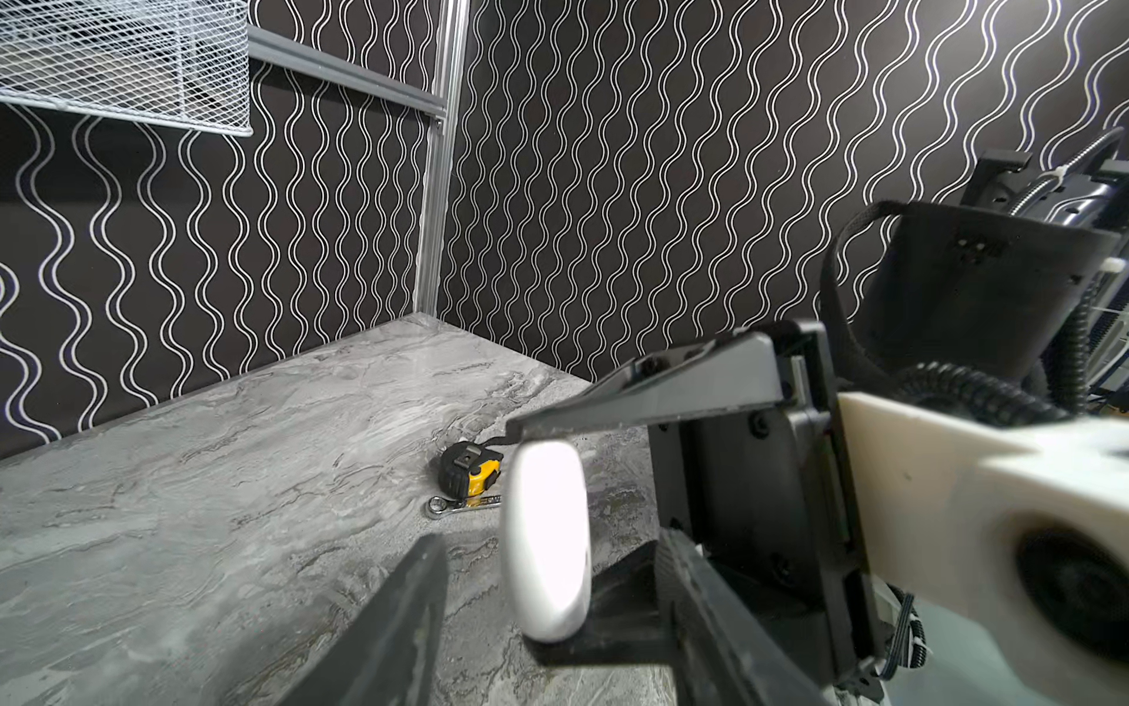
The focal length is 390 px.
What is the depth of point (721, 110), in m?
0.61
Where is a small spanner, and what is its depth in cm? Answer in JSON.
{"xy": [457, 505], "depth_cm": 43.6}
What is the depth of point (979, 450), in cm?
8.9
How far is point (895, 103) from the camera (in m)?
0.53
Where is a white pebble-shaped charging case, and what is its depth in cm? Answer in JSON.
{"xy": [545, 537], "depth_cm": 10.0}
